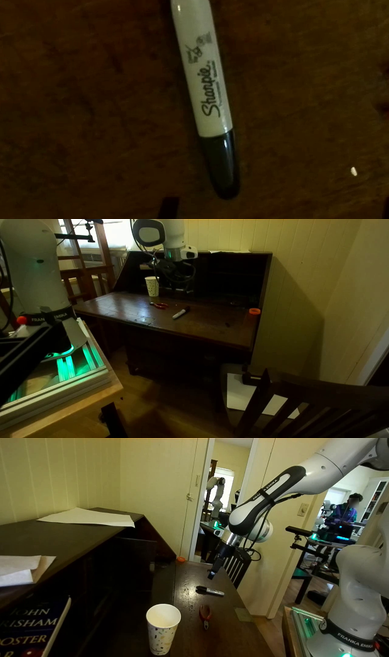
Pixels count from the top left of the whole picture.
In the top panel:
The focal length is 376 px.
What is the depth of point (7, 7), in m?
0.186
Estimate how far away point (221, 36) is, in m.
0.206
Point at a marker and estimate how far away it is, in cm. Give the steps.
Position in the image: (205, 73)
Edge pixels: (188, 89), (225, 82)
Size in the image = sqrt((225 - 188)^2 + (89 - 82)^2) = 38 px
Real size: about 2.1 cm
Depth = focal length * real size / size in the image = 376 * 2.1 / 38 = 20.8 cm
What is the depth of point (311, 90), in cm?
23.2
